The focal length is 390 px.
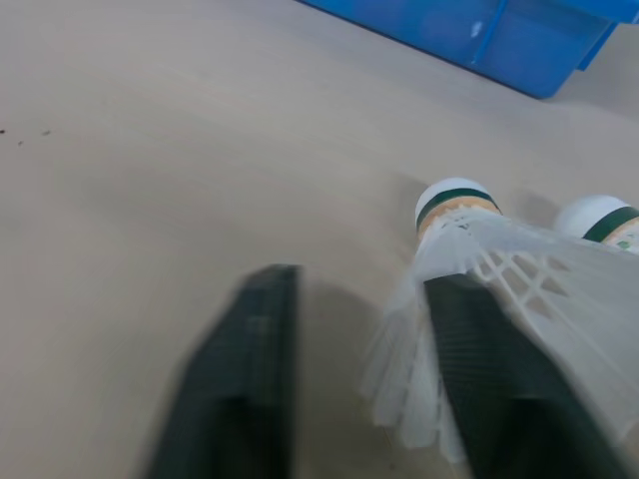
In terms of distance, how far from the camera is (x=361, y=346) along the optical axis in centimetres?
10.7

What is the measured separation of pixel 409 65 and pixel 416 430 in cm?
21.8

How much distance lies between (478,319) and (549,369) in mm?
14

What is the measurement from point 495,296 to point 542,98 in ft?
0.68

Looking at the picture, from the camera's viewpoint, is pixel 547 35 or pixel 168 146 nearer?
pixel 168 146

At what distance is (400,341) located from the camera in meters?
0.10

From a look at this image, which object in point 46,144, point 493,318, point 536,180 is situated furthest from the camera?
point 536,180

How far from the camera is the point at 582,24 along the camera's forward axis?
0.19 m

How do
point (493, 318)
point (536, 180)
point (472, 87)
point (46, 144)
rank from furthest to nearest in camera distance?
1. point (472, 87)
2. point (536, 180)
3. point (46, 144)
4. point (493, 318)

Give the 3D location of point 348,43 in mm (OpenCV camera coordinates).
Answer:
(18, -124, 244)

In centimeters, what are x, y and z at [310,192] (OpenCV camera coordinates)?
(-0.4, -1.8, 14.6)

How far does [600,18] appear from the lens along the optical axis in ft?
0.61

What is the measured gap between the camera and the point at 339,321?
112mm

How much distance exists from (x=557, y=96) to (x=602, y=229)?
0.503ft

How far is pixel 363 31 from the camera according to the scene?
0.847ft

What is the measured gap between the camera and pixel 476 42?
0.722 feet

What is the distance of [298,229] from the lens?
0.13m

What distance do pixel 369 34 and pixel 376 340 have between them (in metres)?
0.22

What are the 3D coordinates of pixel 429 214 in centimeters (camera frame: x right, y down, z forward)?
(3.4, -0.8, 12.2)

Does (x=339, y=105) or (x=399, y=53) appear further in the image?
(x=399, y=53)

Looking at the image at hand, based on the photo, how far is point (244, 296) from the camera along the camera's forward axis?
7.4 centimetres

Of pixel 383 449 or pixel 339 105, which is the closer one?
pixel 383 449

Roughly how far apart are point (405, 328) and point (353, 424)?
0.097 feet
